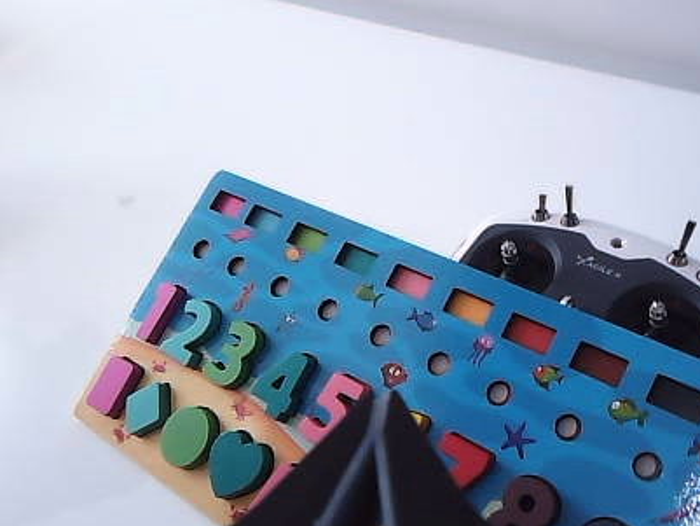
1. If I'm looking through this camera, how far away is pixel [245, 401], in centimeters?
45.9
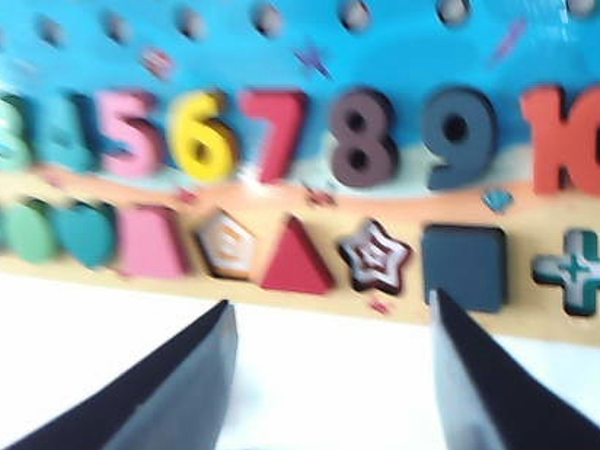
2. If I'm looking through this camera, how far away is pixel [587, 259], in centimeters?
24.9
